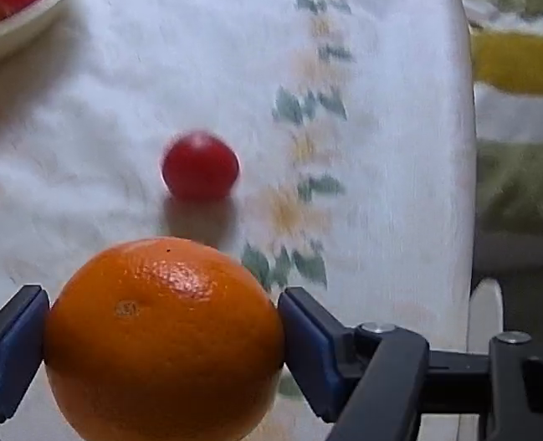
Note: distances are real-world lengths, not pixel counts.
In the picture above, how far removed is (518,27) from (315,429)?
0.64m

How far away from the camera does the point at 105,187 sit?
265mm

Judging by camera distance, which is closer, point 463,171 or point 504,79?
point 463,171

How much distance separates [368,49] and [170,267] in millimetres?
255

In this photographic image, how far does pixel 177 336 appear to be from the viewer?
112mm

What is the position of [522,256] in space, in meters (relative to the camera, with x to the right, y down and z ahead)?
(0.207, 0.033, 0.484)

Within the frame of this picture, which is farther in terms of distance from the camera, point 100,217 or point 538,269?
point 538,269

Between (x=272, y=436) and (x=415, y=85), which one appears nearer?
(x=272, y=436)

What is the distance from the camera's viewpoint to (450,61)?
32.6 cm

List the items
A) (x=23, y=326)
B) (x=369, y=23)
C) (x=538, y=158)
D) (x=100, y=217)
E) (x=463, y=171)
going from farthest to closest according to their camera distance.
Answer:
(x=538, y=158) → (x=369, y=23) → (x=463, y=171) → (x=100, y=217) → (x=23, y=326)

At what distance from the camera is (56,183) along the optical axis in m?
0.26

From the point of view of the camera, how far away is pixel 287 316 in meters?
0.13

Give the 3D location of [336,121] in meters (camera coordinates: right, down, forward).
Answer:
(0.033, -0.048, 0.304)

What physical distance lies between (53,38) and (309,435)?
9.82 inches

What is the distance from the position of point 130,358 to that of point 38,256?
0.15 meters

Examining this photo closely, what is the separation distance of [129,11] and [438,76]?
0.18 m

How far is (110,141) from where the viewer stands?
281 millimetres

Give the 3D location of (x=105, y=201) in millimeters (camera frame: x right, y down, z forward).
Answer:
(-70, -8, 261)

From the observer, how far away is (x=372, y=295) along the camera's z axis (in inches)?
9.59

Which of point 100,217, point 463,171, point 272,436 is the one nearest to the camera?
point 272,436

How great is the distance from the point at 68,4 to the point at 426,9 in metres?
0.22

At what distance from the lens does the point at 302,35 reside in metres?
0.34

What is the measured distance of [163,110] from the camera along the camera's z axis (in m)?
0.30
